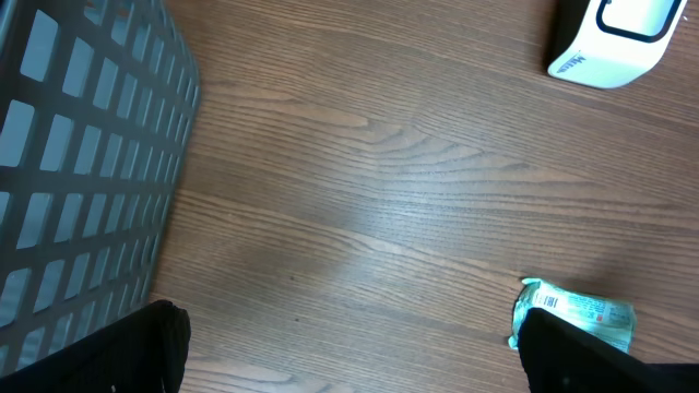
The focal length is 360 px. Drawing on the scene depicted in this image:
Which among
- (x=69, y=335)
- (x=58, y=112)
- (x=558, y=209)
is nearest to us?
(x=58, y=112)

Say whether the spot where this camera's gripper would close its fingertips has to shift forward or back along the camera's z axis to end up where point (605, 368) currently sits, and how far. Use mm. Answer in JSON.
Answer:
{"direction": "back", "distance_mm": 30}

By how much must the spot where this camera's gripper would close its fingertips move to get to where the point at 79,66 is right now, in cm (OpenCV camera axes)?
(-13.1, -9.8, 7.5)

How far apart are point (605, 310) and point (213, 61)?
0.499 metres

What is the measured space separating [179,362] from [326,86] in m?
0.333

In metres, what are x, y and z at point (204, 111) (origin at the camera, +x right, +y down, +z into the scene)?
(-0.156, -0.092, 0.376)

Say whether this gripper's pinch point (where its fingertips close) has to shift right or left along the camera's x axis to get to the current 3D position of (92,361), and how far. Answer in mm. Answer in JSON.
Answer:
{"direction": "left", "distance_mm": 46}

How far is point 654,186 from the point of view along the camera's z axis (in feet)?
1.338

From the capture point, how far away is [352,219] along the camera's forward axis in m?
0.383

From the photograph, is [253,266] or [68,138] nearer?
[68,138]

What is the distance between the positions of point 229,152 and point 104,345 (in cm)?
32.8

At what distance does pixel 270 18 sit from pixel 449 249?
0.319 metres

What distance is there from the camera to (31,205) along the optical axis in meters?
0.159

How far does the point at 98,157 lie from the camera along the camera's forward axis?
206mm

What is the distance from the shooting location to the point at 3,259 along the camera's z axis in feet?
0.495

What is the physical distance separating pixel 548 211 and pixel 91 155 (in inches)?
16.61

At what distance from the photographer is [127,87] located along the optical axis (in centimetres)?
21.9

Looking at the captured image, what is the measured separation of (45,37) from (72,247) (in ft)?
0.375

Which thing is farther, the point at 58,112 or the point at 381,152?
the point at 381,152

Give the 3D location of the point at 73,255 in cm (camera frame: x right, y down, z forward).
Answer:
(-16.2, 3.4, 20.4)

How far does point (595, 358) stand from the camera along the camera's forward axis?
0.068 meters

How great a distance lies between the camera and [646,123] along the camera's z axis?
410 mm

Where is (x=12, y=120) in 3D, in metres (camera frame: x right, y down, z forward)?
(-0.134, -0.031, 0.139)

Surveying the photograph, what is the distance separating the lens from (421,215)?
1.272ft

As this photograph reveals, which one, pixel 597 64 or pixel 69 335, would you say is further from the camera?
pixel 597 64

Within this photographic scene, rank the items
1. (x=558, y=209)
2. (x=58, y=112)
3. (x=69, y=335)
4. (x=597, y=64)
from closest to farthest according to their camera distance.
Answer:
(x=58, y=112) < (x=69, y=335) < (x=597, y=64) < (x=558, y=209)

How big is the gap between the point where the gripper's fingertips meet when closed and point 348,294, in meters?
0.293
